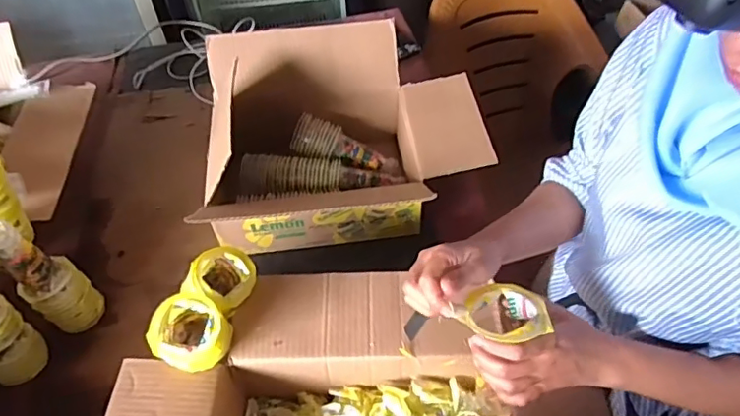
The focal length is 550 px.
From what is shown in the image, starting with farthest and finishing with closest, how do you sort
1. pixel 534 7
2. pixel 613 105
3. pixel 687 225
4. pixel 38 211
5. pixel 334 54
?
pixel 534 7
pixel 334 54
pixel 38 211
pixel 613 105
pixel 687 225

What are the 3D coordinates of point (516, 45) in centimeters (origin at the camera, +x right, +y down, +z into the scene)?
(38.9, -43.3, 148.3)

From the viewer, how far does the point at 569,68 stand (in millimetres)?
1469

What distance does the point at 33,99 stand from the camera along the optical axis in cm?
98.0

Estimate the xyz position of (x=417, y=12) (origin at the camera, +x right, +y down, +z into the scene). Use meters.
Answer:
(0.151, -0.623, 1.768)

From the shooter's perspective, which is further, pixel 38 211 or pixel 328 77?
pixel 328 77

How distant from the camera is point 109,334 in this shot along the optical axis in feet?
2.737

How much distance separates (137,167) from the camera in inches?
41.51

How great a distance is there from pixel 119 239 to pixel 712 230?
0.870 metres

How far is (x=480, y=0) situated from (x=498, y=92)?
257 mm

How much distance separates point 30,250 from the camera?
0.727 meters

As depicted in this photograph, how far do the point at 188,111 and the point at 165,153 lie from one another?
12.9 centimetres

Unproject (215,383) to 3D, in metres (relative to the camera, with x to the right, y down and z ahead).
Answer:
(-0.181, 0.206, 0.637)

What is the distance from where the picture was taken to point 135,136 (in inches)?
44.39

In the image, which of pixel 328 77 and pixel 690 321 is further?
pixel 328 77

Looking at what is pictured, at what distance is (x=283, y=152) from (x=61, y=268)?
404mm

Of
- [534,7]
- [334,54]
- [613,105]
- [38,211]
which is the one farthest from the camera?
[534,7]

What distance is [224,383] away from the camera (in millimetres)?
650

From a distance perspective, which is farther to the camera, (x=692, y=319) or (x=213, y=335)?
(x=213, y=335)

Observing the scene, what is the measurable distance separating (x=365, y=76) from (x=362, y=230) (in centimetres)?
28.2

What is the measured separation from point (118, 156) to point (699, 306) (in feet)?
3.306

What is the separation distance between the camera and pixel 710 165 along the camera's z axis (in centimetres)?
42.6

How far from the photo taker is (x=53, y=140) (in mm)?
932
